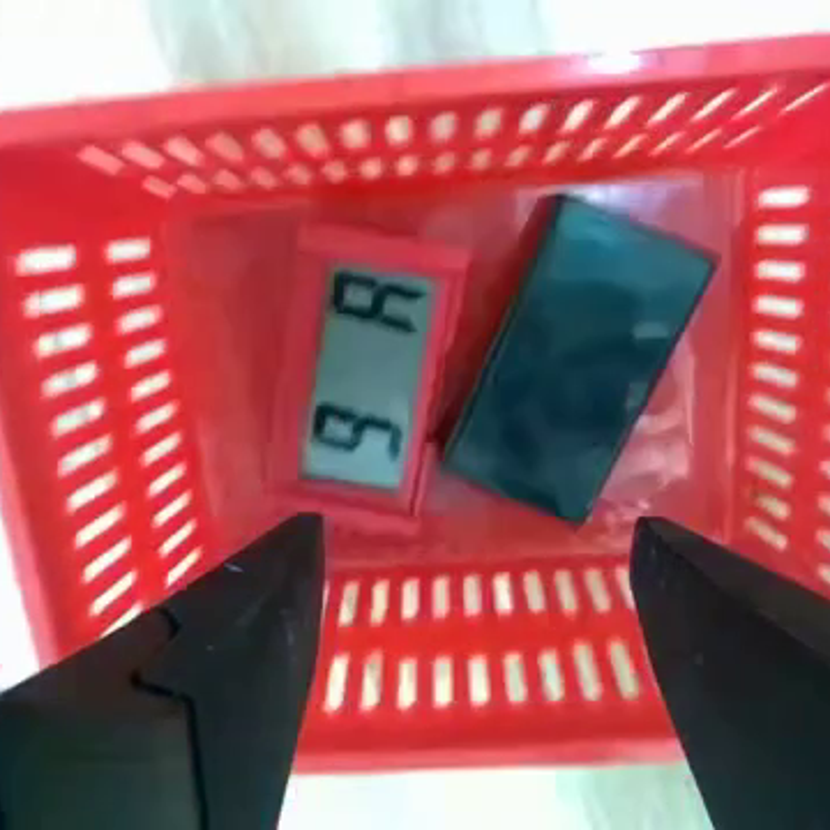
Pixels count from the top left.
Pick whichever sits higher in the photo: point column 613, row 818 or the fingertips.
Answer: The fingertips.
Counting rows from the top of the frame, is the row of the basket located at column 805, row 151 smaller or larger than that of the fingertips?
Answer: Smaller.
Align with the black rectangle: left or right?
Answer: right
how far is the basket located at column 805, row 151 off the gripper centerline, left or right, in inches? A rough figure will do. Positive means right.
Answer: 2
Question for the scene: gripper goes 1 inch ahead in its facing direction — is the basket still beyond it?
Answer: Yes.
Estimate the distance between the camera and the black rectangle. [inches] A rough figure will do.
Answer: 6
